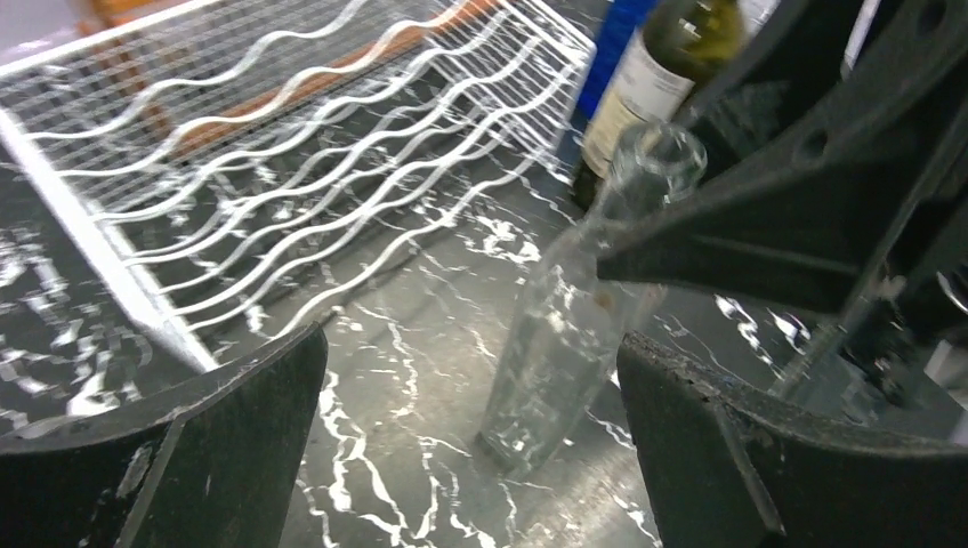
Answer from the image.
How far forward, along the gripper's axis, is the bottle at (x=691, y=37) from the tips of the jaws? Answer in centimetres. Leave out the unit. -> 26
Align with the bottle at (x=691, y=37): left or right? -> right
